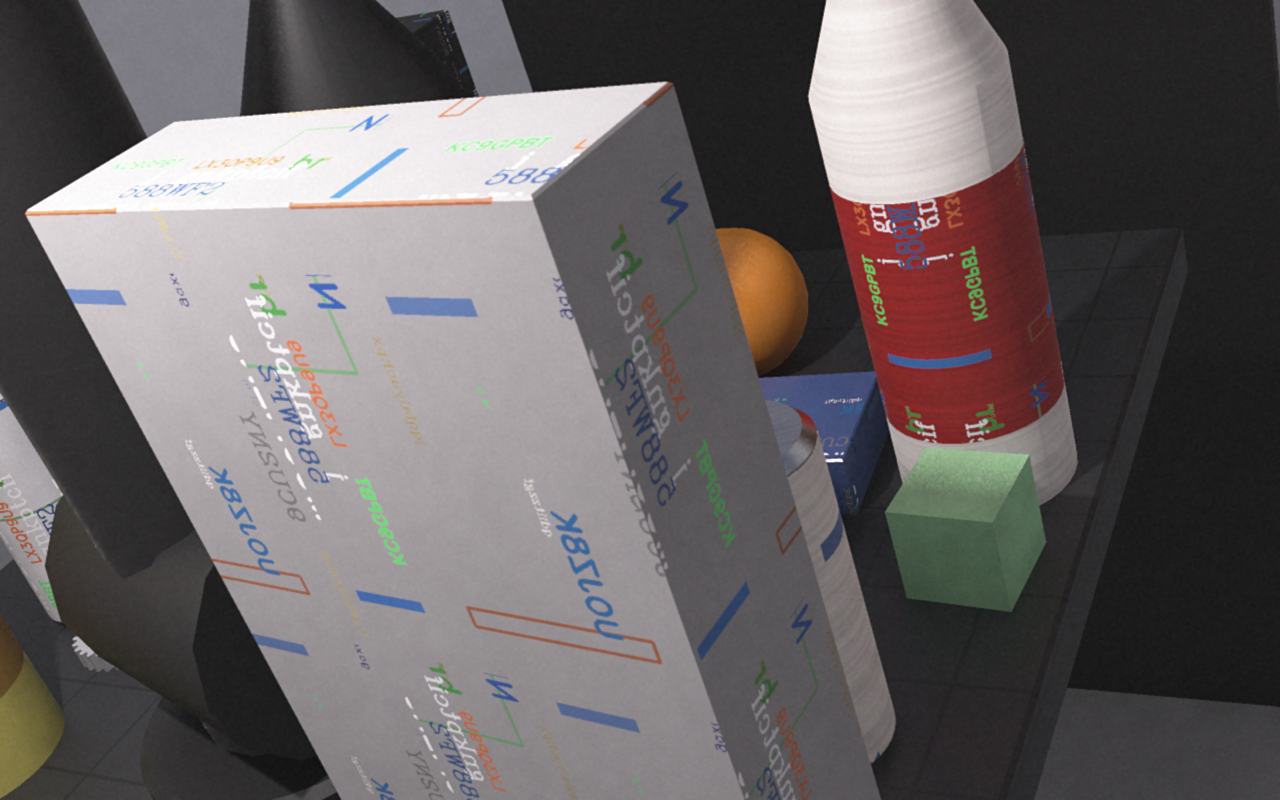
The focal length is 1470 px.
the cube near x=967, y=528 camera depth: 55.5 cm.
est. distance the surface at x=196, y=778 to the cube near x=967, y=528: 31.0 cm.
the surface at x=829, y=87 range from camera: 54.7 cm.
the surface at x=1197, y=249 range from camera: 115.4 cm.
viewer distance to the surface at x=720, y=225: 133.0 cm.
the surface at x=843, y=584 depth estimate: 48.5 cm.
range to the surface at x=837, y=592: 48.3 cm.
